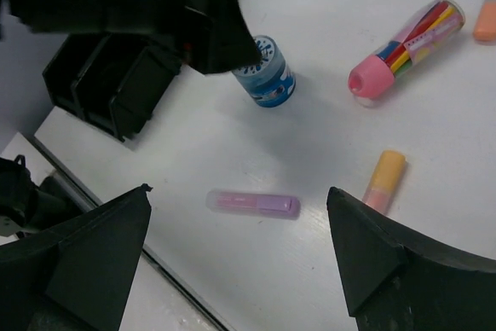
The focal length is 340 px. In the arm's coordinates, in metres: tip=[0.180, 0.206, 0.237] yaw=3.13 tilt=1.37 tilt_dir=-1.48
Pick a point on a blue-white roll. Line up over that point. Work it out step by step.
Blue-white roll: pixel (268, 82)
Where the gripper would land: (347, 266)
Offset right in the picture ≈ -0.057 m
Offset up in the picture ≈ 0.210 m
Picture right, in the arm's axes = (cos(yaw), sin(yaw)) = (cos(3.13), sin(3.13)) = (-1.000, 0.012)
Picture up, in the arm's axes = (-sin(yaw), cos(yaw)) = (-0.012, -1.000)
Move = offset right * picture right + offset up * picture up = -0.057 * (-1.000, 0.012) + 0.210 * (-0.012, -1.000) = (0.054, -0.211) m
New position = tip + move = (0.180, 0.206) + (0.054, -0.211) = (0.234, -0.005) m
Distance to move = sqrt(0.054^2 + (-0.211)^2) = 0.218 m
Lined up to begin with (within 0.02 m)? 0.218 >= 0.02, so no
